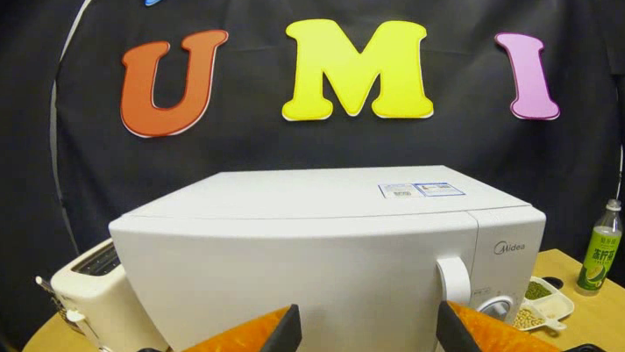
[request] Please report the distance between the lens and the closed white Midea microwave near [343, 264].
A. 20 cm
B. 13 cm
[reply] A.
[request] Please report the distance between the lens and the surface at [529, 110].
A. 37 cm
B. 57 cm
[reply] B.
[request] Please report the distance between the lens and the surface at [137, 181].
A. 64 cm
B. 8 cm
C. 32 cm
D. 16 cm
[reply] A.
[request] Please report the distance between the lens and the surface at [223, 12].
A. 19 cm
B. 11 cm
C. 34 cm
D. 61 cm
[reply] D.
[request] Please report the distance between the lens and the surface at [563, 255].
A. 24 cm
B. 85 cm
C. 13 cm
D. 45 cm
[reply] D.
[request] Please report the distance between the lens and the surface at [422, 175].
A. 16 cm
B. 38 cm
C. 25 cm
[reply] B.
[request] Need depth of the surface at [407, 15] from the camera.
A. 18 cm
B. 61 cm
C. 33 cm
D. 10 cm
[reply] B.
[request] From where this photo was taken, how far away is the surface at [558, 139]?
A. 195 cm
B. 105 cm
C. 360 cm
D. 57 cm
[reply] D.
